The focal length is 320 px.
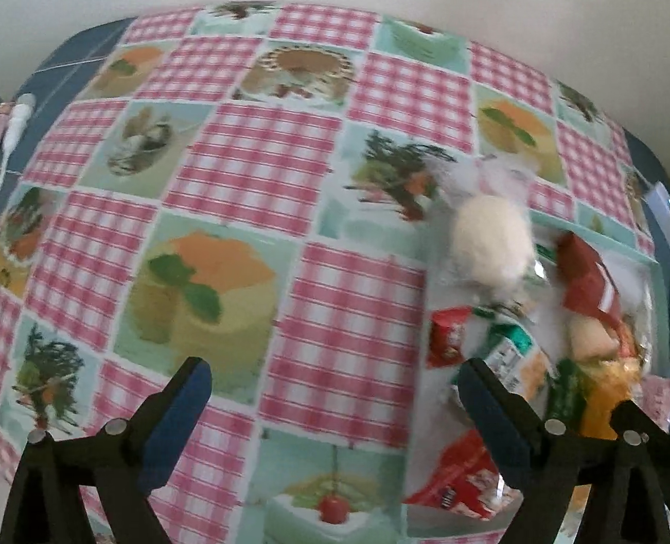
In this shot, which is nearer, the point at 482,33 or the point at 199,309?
the point at 199,309

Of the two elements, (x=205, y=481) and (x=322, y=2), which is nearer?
(x=205, y=481)

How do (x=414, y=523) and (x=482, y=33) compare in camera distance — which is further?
(x=482, y=33)

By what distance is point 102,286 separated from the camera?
196 millimetres

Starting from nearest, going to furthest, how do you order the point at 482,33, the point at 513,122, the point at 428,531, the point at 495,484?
the point at 495,484
the point at 428,531
the point at 513,122
the point at 482,33

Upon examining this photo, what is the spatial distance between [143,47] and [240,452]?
0.493m

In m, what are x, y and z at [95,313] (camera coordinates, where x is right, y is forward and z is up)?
(-0.182, 0.188, -0.032)

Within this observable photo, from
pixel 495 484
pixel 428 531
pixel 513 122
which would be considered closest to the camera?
pixel 495 484

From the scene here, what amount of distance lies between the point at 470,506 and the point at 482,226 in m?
0.158

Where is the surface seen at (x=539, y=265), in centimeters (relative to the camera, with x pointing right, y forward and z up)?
(13.0, 17.1, 0.5)

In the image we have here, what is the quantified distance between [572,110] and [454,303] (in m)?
0.367

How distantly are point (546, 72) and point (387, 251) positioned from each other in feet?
1.343

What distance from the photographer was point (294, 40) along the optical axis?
296 mm

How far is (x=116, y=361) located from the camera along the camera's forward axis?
179 millimetres

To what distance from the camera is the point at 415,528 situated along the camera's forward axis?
5.73 inches

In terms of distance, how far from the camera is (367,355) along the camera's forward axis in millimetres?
195

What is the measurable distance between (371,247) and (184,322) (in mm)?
139

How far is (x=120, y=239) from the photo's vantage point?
0.209m

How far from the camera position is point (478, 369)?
0.308 ft

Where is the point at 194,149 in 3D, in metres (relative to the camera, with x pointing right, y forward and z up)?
(-0.122, 0.242, 0.107)

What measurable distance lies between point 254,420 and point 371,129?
0.246 meters

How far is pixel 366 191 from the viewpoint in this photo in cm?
23.6

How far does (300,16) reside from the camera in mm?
300
